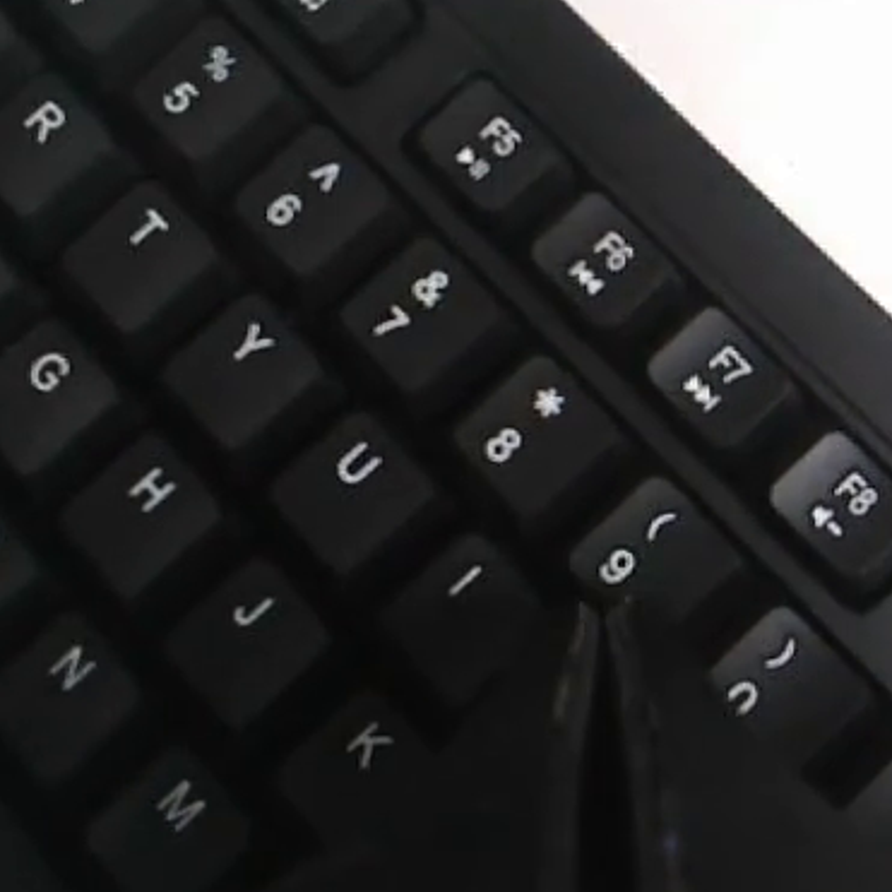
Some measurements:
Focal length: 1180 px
Determine the vertical component, in the gripper camera image, of the keyboard at (x=131, y=251)'s offset from the gripper's pointing line. (Unit: metres) Answer in JSON. Use signs: + is up.
Answer: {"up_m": 0.043}
Which way is the keyboard at (x=131, y=251), left or right of the gripper jaws? Answer in JSON.
Answer: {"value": "left"}
How far in front of the end effector tip, along its axis, is the keyboard at (x=131, y=251)? (Unit: metres) Answer in JSON.
Answer: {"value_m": 0.037}
